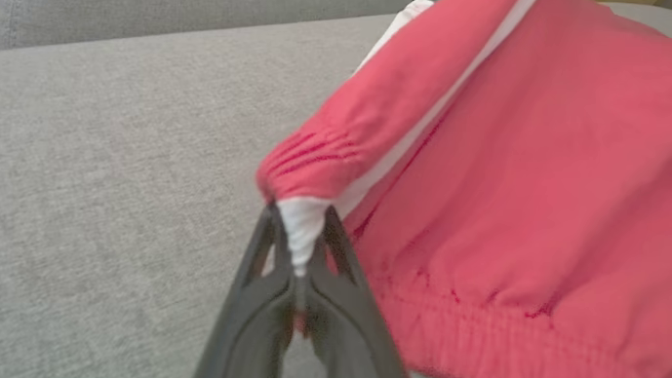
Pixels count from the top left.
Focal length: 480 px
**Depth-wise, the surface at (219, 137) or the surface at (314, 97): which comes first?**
The surface at (219, 137).

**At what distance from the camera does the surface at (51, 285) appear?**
About 128 millimetres.

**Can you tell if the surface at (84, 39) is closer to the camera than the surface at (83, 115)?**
No.

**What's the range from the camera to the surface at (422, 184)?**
About 149 millimetres.

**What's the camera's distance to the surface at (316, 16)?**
About 483 millimetres.

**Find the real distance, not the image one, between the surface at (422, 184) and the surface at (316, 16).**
About 380 millimetres.

